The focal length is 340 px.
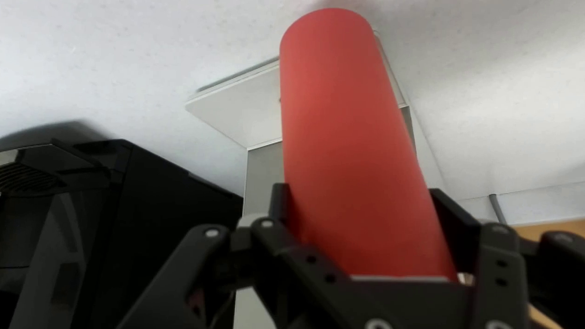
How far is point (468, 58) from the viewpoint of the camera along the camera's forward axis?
0.908ft

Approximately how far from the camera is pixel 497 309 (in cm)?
7.4

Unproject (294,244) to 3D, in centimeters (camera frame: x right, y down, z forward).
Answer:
(0.1, 2.5, 10.7)

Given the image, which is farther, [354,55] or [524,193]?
[524,193]

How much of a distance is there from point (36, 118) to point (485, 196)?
63.6 centimetres

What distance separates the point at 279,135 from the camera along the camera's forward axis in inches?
13.76

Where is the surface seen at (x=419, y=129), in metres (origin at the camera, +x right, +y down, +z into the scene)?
(0.129, -0.036, 0.346)

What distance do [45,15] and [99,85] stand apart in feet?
0.252

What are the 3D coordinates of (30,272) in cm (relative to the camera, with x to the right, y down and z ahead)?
(-26.7, 11.0, 35.0)

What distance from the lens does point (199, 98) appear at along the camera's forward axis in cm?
29.5

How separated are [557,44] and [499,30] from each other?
0.054 meters

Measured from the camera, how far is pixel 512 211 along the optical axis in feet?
1.772

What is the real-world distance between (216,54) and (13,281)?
0.361 m

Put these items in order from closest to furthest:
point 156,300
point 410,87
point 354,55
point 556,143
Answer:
1. point 156,300
2. point 354,55
3. point 410,87
4. point 556,143

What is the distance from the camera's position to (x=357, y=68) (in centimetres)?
18.4

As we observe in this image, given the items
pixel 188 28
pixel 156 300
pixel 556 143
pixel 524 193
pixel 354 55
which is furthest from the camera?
pixel 524 193

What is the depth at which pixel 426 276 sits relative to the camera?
0.121 metres

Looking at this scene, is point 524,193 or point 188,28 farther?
point 524,193

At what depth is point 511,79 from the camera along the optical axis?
0.300m

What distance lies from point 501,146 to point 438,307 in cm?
39.6

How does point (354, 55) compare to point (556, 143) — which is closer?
point (354, 55)

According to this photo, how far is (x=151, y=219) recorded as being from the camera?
1.365ft

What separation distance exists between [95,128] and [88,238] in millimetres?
122
